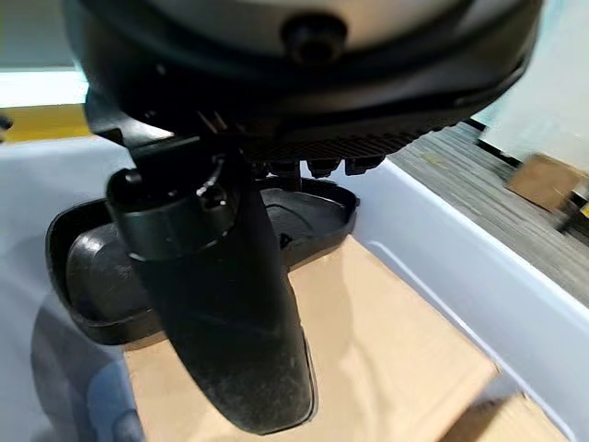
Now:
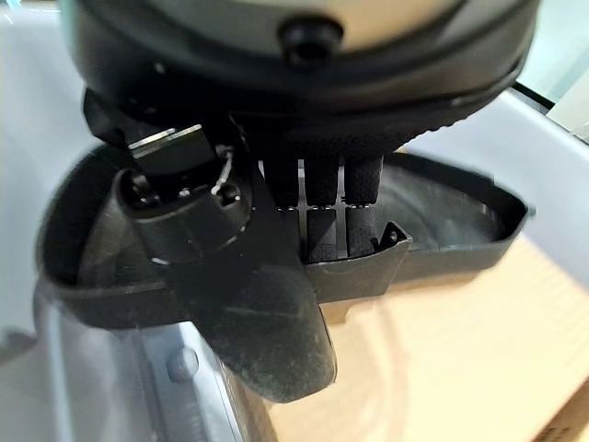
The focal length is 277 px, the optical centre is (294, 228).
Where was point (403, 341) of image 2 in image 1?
hidden
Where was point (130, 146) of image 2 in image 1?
on the gripper
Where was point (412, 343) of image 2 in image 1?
hidden
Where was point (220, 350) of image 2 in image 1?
on the gripper
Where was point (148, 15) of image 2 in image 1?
on the gripper
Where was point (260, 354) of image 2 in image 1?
on the gripper
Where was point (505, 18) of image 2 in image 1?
on the gripper
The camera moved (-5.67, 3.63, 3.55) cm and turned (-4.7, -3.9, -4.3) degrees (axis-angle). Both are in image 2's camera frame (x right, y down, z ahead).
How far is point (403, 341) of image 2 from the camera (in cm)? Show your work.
In image 1: hidden, so can't triangulate
Depth ≈ 13.8 cm
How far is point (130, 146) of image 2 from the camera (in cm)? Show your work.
In image 1: it moves with the camera, so can't triangulate
Depth ≈ 5.5 cm
